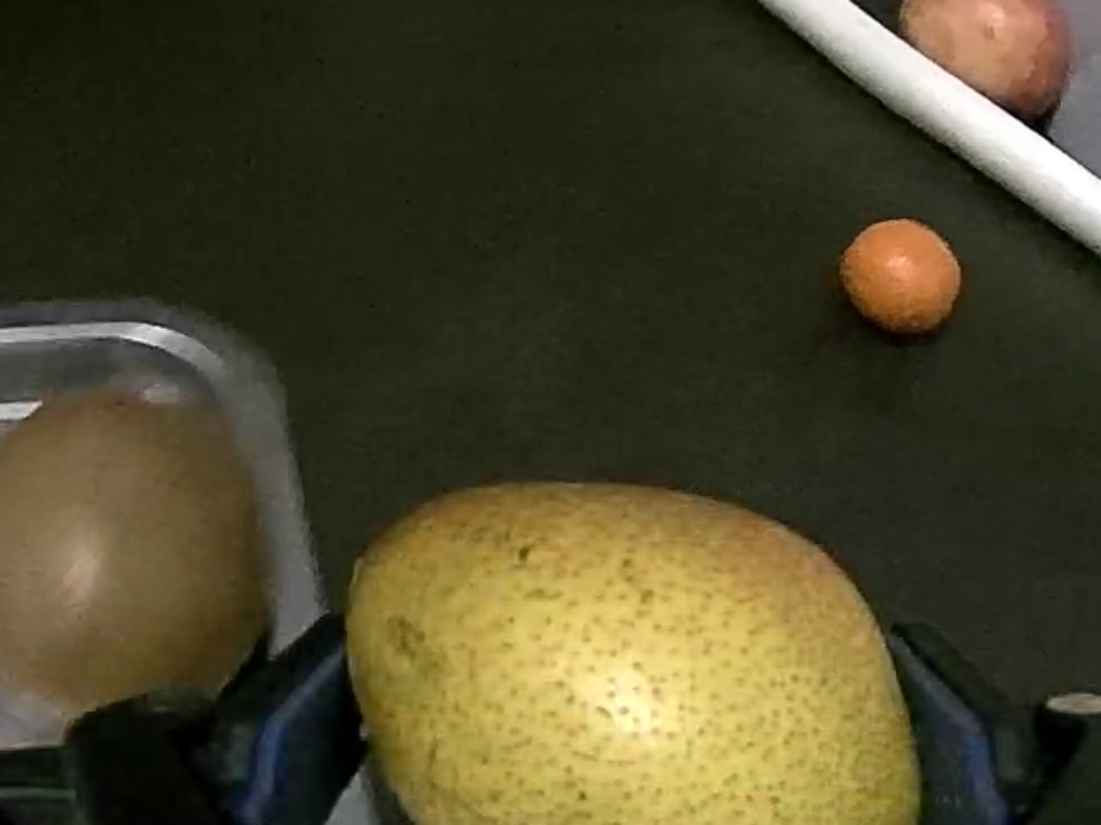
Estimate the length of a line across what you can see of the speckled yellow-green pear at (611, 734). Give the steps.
Actual size ≈ 5.4 cm
Opposite edges: (367, 744), (911, 723)
Size in the image = √((911 - 367)² + (744 - 723)²) = 544 px
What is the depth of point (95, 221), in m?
0.306
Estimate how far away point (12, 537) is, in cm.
18.9
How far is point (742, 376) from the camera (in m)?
0.328
